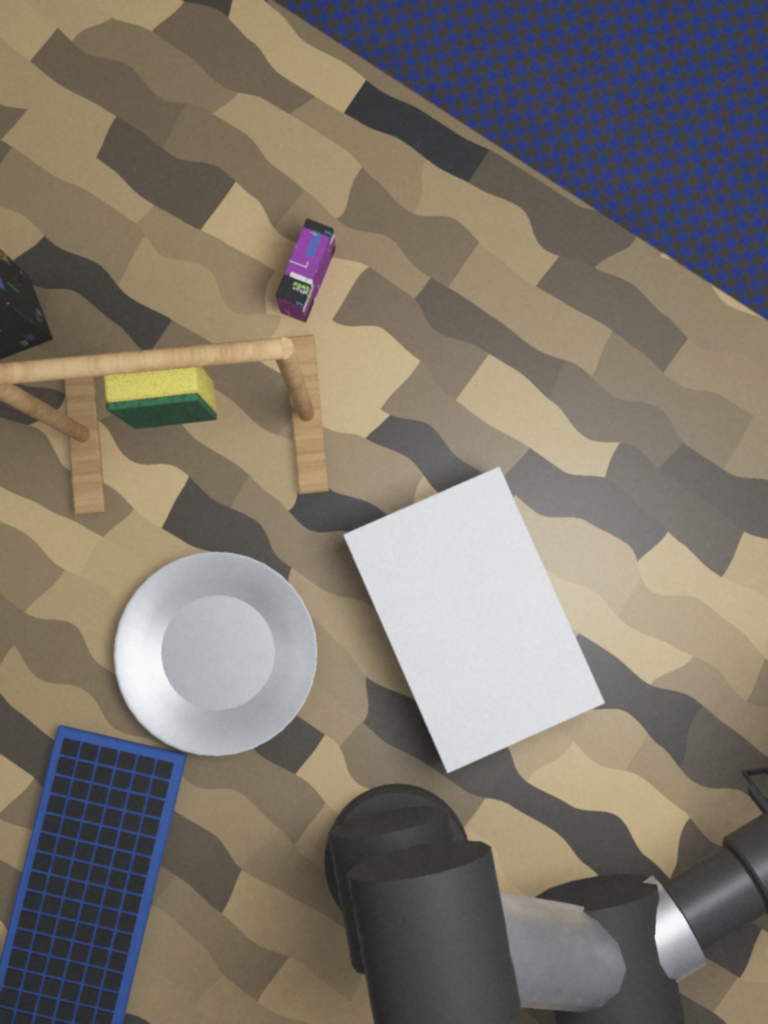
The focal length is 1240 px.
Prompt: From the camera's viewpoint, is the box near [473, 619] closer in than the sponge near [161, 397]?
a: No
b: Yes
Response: a: No

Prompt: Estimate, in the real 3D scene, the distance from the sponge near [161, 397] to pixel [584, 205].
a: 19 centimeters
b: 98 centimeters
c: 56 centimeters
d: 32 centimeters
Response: c: 56 centimeters

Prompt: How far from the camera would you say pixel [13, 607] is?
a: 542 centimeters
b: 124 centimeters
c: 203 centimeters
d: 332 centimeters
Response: b: 124 centimeters

